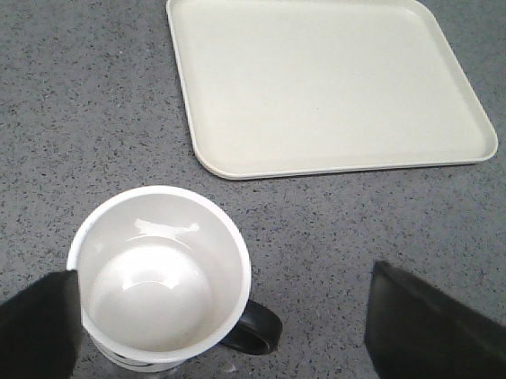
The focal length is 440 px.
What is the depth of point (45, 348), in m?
0.087
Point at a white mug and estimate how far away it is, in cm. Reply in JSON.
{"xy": [159, 256], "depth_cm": 30.6}
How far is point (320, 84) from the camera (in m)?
0.431
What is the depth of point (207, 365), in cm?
29.5
